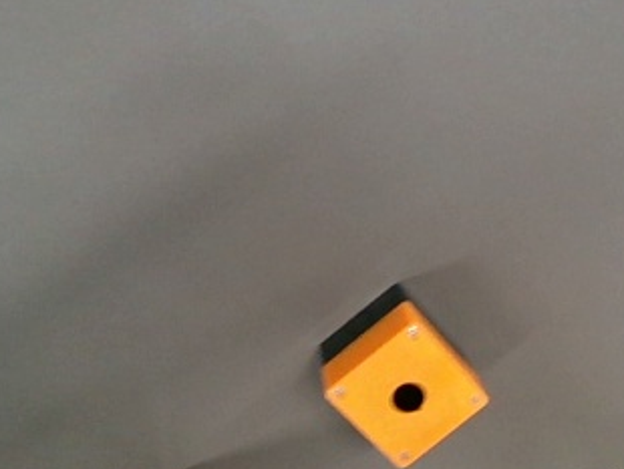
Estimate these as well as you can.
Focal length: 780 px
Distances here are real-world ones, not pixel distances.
How far apart, point to point, are pixel x=172, y=323 and pixel x=196, y=153? Don't use digits.
Eleven centimetres
What's the distance from my viewpoint to pixel x=616, y=383? Don't use digits.
Fifty-six centimetres
Give me the depth of pixel x=196, y=153. Don't use digits.
Forty-eight centimetres
distance camera pixel x=536, y=1
Don't use digits.
Forty-six centimetres
Is pixel x=576, y=451 nearer to the point the photo was taken from than pixel x=411, y=335? (Y/N)
N
